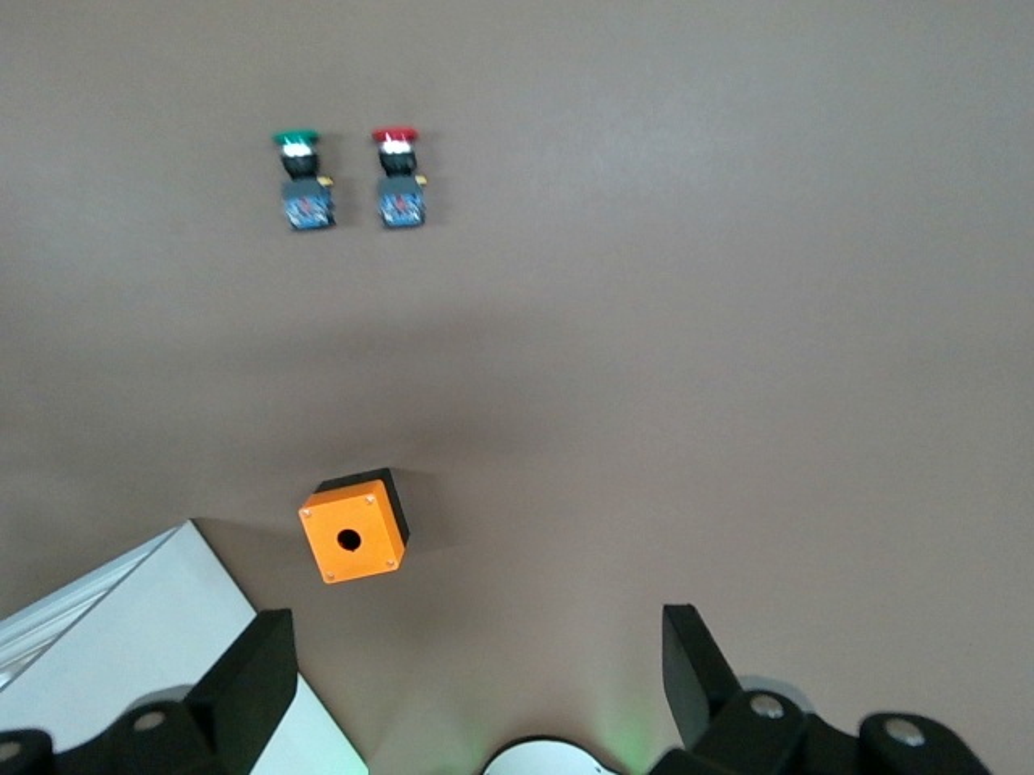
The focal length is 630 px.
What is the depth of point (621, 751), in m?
0.710
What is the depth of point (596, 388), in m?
0.594
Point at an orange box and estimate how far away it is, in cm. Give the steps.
Pixel: (357, 532)
Opposite edges: (340, 478), (369, 574)
Size in the image = sqrt((369 - 340)**2 + (574 - 478)**2) = 100 px
Real size ~ 9.6 cm
Depth = focal length * real size / size in the image = 630 * 9.6 / 100 = 60.5 cm
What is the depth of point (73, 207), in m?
0.553
